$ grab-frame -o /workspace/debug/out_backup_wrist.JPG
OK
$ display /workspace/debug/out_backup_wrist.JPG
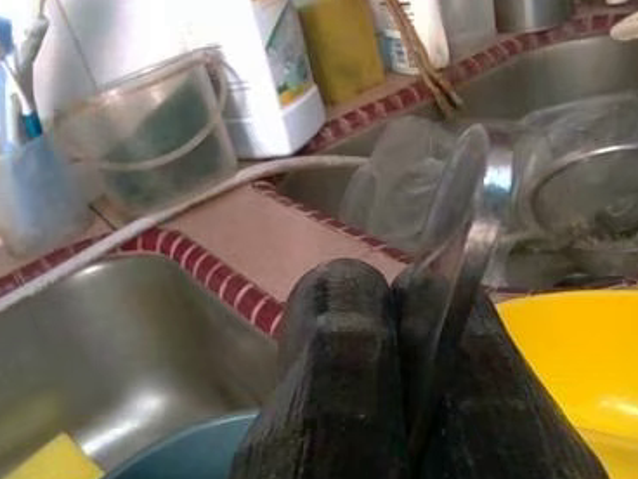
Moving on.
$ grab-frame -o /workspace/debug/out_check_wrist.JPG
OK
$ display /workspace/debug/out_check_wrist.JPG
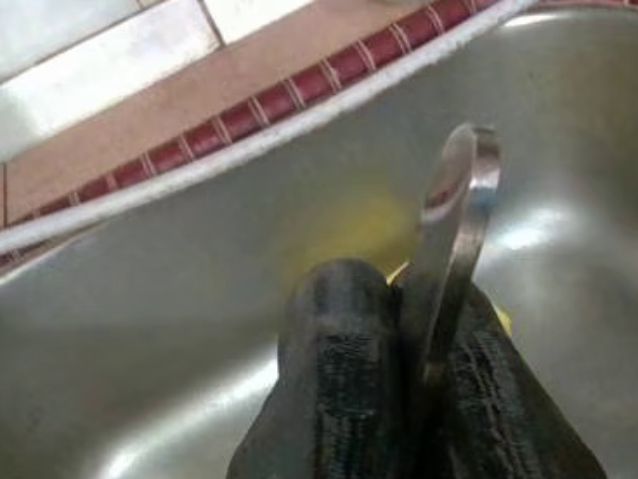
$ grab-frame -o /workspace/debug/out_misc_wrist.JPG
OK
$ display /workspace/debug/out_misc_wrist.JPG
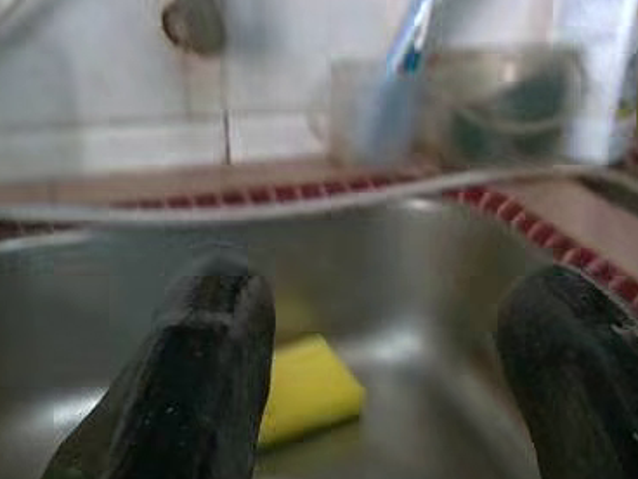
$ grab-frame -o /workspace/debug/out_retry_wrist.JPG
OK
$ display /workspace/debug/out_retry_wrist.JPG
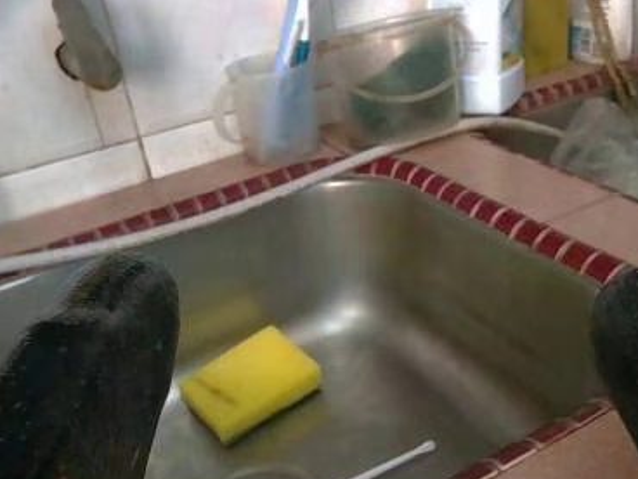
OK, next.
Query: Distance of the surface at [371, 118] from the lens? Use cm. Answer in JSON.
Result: {"estimate_cm": 55.2}
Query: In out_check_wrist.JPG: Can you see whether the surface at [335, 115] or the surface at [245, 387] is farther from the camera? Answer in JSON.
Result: {"estimate": "surface at [245, 387]"}
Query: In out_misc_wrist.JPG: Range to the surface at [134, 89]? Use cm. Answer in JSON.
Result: {"estimate_cm": 51.9}
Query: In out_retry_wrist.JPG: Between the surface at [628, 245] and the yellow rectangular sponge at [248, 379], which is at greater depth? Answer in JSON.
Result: {"estimate": "yellow rectangular sponge at [248, 379]"}
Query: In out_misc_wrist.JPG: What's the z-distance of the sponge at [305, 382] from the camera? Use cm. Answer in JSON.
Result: {"estimate_cm": 51.8}
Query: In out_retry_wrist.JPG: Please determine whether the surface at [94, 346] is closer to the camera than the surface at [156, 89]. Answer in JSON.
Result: {"estimate": true}
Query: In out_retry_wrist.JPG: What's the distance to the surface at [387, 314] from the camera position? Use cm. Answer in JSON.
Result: {"estimate_cm": 58.7}
